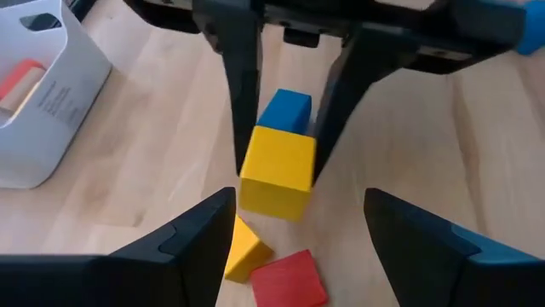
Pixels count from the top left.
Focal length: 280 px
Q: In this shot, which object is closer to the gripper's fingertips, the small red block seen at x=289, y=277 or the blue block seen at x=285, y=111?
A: the small red block
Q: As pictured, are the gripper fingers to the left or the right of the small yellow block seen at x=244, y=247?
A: right
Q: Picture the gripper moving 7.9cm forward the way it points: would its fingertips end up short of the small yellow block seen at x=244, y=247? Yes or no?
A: no
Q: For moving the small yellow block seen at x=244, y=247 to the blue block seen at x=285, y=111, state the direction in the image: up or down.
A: up
